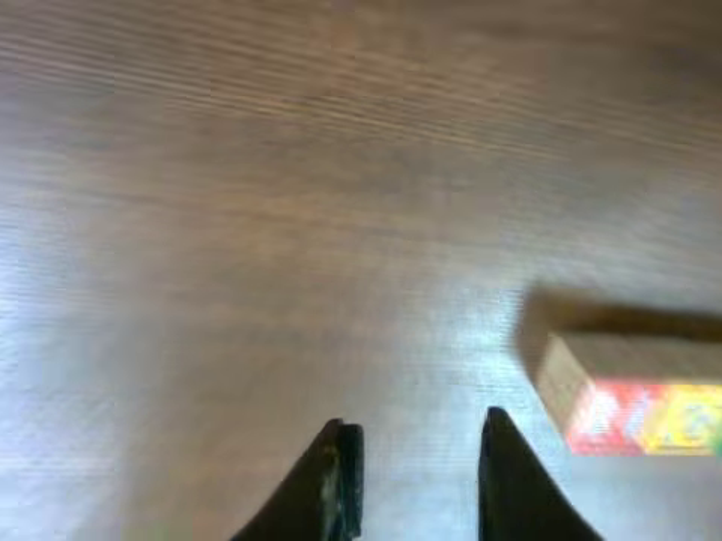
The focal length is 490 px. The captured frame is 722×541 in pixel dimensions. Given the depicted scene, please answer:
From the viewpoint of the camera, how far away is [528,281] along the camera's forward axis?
0.163 meters

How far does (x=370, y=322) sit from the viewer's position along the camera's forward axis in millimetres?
166

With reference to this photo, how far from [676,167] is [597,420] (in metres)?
0.087

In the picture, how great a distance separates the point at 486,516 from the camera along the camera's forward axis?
2.46 inches

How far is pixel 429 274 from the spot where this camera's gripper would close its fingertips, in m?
0.074

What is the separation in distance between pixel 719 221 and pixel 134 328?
19.9 cm

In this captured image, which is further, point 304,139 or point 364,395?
point 364,395

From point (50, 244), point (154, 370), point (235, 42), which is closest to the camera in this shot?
point (235, 42)

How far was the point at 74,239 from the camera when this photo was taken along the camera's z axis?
0.146 meters

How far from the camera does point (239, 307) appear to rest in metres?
0.160

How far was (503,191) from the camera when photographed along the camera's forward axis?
14.8 centimetres

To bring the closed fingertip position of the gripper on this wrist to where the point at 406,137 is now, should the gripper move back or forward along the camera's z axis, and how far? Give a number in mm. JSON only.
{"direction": "forward", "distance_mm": 44}

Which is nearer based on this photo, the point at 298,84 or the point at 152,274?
the point at 298,84

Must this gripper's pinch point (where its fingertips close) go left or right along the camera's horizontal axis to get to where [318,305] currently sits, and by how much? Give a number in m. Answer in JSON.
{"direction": "left", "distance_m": 0.021}

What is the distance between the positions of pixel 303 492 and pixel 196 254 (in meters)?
0.100

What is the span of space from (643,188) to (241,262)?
0.426 ft

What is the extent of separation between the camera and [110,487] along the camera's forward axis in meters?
0.192

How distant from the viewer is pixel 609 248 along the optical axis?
0.160 m

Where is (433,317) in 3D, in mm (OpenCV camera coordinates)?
(26, 16, 167)

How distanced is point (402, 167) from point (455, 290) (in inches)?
1.84

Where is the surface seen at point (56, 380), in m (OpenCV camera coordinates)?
(-0.099, 0.036, 0.168)

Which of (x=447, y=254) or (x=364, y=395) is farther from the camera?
(x=364, y=395)

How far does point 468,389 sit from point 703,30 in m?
0.138

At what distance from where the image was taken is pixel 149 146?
13.5 cm

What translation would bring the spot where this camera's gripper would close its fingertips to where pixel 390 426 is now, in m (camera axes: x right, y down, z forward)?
(0.004, 0.027, 0.094)

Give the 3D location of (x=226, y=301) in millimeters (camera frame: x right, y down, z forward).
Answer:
(-42, 10, 159)

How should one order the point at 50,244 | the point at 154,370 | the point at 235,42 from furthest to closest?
the point at 154,370 > the point at 50,244 > the point at 235,42
